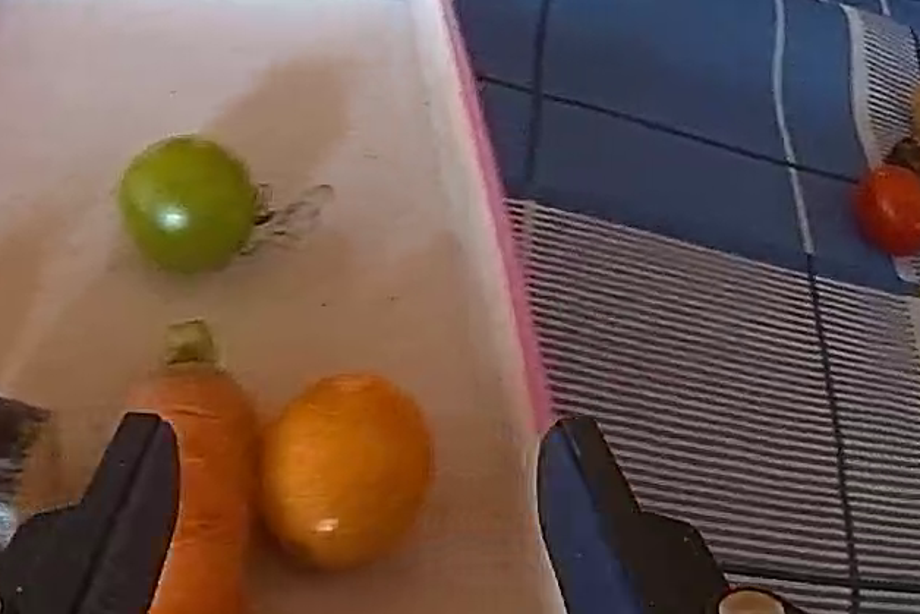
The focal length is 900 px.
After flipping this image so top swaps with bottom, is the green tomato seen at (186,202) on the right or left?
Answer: left
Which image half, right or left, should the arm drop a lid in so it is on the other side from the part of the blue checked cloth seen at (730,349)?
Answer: left
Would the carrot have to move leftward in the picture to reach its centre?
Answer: no
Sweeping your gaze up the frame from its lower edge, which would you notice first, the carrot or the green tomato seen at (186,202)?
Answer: the carrot
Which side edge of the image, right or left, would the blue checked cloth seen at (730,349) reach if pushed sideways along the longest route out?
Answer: left
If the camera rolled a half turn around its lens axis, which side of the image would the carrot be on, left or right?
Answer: right
